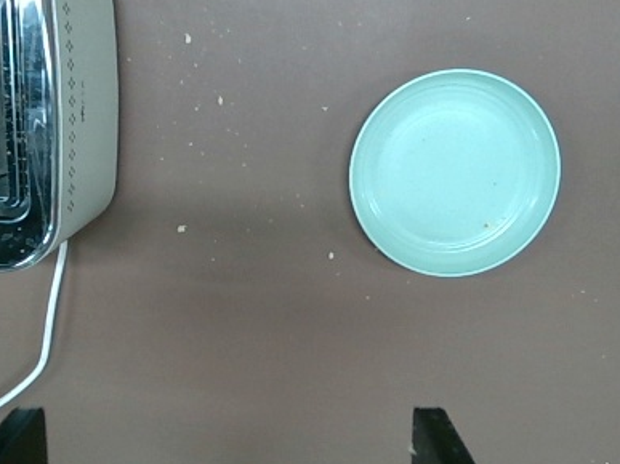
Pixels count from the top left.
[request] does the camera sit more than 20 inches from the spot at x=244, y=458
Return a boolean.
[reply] true
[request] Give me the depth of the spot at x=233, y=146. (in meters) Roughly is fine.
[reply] 0.59 meters or so.
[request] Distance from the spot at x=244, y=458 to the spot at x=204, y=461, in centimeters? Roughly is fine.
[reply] Around 4 centimeters.
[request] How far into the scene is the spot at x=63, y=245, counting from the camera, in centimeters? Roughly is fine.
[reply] Roughly 61 centimeters.
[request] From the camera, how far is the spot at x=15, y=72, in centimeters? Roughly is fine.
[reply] Approximately 39 centimeters.
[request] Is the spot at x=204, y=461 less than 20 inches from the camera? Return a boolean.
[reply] false
